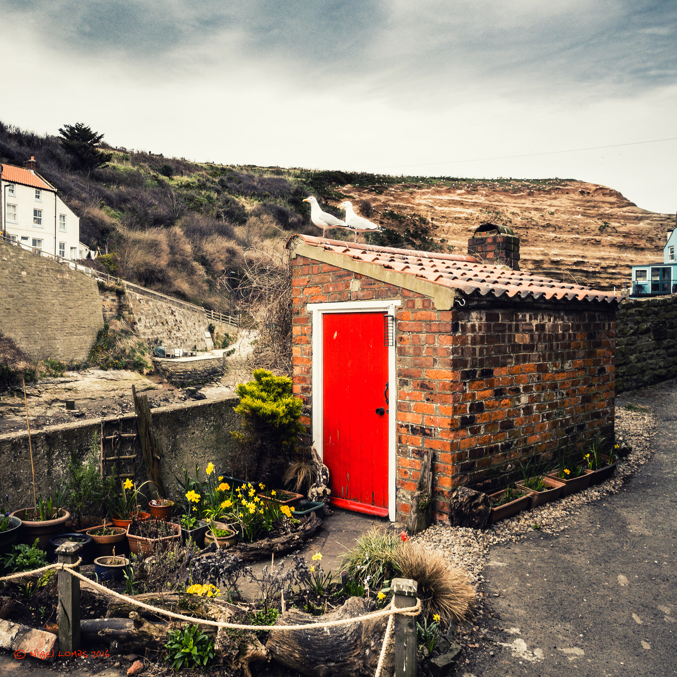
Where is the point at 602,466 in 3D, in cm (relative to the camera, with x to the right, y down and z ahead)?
(378, 184, 696)

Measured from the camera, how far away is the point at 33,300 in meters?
24.1

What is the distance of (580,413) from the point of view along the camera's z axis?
6.97 m

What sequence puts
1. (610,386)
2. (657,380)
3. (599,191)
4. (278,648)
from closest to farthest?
1. (278,648)
2. (610,386)
3. (657,380)
4. (599,191)

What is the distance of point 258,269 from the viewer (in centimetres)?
838

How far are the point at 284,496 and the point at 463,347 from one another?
2842mm

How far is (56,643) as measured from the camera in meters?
3.29

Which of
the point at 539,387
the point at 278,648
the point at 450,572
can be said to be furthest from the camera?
the point at 539,387

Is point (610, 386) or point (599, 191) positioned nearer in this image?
point (610, 386)

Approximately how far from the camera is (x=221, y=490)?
5828mm

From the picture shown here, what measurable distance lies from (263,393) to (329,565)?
2.27 m

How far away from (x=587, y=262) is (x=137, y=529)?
155 feet

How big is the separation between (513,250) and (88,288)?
25.0m

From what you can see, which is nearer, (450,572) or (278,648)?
(278,648)

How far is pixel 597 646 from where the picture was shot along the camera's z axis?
10.9 feet

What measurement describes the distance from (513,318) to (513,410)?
3.62 feet

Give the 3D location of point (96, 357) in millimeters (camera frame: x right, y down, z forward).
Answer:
(-13190, 1035, 26422)

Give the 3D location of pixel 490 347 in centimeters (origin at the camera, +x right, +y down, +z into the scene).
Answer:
(170, 11, 545)

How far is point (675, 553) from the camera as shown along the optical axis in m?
4.77

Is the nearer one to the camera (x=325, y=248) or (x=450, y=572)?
(x=450, y=572)

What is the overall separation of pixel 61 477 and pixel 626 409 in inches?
436

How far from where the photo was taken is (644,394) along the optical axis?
12219 millimetres

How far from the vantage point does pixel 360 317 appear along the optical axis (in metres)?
5.98
